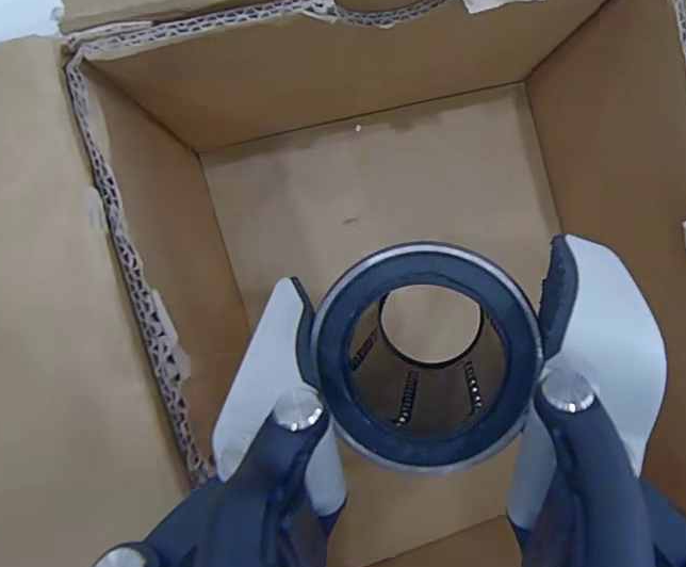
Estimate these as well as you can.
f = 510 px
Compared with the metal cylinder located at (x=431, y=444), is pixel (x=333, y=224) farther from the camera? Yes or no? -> yes
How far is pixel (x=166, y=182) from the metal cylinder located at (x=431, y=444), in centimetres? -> It comes to 18.5 centimetres.
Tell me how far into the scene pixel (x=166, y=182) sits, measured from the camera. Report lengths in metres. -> Around 0.239 metres.
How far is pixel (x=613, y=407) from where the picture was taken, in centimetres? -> Maybe 8.2 centimetres.
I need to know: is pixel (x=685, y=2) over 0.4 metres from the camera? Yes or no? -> no
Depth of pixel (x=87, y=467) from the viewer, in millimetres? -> About 176 millimetres from the camera.
